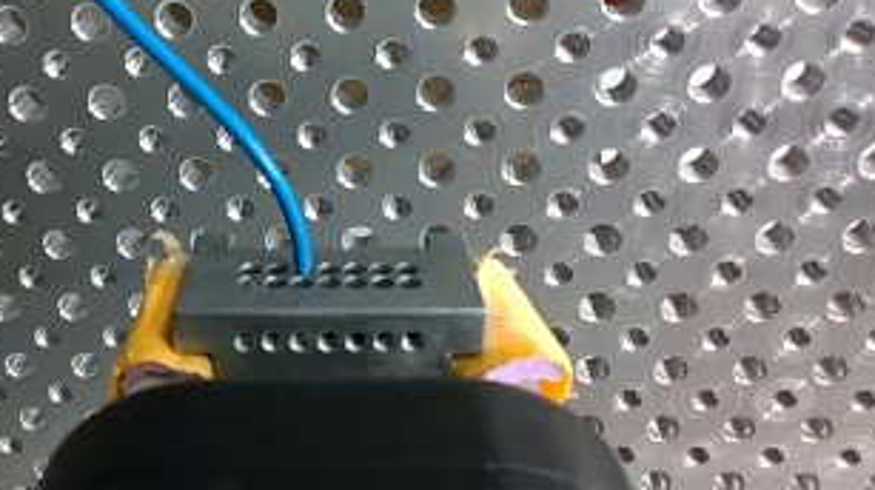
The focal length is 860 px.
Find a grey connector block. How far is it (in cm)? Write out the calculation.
Position in the image: (371, 320)
Edge pixels: (178, 306), (483, 306)
Size in the image = 483 - 178 = 305 px
Real size ≈ 4.0 cm
Distance = focal length × real size / size in the image = 860 × 4.0 / 305 = 11.3 cm
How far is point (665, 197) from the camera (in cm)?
20.8
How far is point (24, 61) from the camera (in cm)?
20.9
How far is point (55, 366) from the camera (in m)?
0.250
